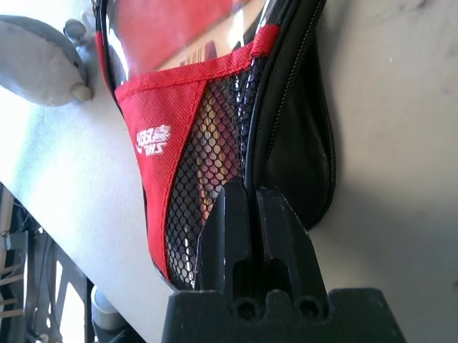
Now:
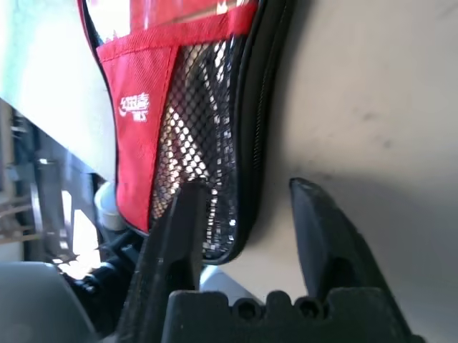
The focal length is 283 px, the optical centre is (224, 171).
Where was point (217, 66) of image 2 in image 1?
moved
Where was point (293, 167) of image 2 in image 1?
hidden
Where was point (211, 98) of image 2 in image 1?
moved
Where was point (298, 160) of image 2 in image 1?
hidden
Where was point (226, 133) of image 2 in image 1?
moved
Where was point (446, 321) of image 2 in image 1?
out of view
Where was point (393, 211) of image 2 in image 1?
out of view
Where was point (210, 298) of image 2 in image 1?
on the gripper
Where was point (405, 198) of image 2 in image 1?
out of view
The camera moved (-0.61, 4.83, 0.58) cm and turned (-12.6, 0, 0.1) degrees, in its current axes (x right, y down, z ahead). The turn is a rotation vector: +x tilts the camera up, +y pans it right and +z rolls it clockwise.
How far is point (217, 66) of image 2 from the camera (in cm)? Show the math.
In image 1: it moved, so can't triangulate
Estimated depth: about 12.9 cm
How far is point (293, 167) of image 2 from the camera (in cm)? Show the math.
In image 1: hidden, so can't triangulate
Estimated depth: about 15.2 cm
